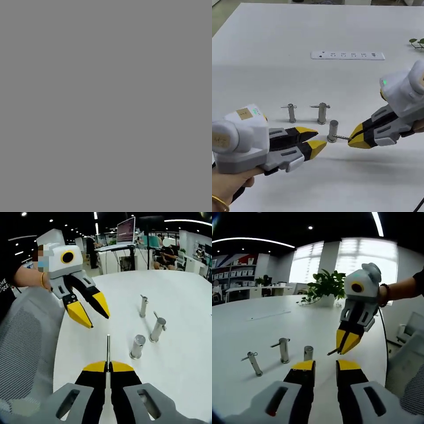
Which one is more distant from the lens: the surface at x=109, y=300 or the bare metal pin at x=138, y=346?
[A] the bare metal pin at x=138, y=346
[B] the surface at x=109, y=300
[B] the surface at x=109, y=300
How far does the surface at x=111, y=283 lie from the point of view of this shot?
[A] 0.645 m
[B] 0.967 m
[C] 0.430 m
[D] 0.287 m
[C] 0.430 m
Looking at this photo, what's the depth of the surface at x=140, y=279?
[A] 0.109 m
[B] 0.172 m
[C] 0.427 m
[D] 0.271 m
[C] 0.427 m
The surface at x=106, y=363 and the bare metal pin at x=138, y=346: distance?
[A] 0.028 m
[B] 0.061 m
[B] 0.061 m
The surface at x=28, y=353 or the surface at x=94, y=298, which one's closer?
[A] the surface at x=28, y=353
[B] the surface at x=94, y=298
[B] the surface at x=94, y=298
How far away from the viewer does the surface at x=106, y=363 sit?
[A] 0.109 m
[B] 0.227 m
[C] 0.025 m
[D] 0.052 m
[A] 0.109 m
